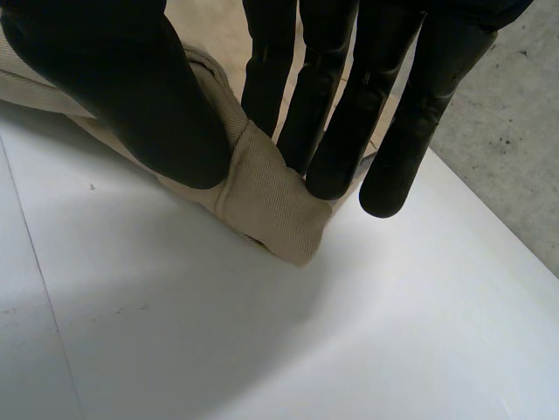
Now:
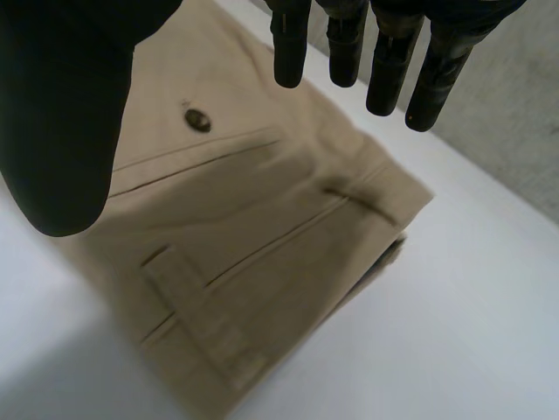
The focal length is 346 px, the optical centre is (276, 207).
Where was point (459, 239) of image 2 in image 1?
[509, 353]
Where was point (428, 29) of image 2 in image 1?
[511, 94]
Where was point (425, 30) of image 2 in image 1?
[508, 95]
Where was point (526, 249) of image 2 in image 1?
out of view
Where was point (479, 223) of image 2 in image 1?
[542, 340]
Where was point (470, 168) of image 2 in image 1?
[537, 267]
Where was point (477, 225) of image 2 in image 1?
[538, 342]
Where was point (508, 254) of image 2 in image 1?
out of view
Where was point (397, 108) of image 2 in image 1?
[456, 177]
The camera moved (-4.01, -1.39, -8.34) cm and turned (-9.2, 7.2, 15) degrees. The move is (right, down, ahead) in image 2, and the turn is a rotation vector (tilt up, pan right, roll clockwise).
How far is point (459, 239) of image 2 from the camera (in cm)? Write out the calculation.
Same point in image 1: (509, 353)
Lens distortion: small
Without the rotation = (509, 353) rotated by (9.2, -7.2, -15) degrees = (463, 232)
Parallax in y = 232 - 239 = -7 px, too small to triangulate
Estimated depth ≈ 41.2 cm
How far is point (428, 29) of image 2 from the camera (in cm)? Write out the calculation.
Same point in image 1: (511, 94)
Lens distortion: small
Without the rotation = (511, 94) rotated by (9.2, -7.2, -15) degrees = (425, -14)
Parallax in y = -14 - 29 = -43 px
Pixels from centre = -14 - 207 = -221 px
Depth = (focal length * move down - pixels from centre * move ahead) / parallax = (346 * (-1.39) - (-221) * (-8.34)) / (-43) = (-480.94 - 1843.14) / (-43) = -2324.08 / (-43) = 54.0 cm
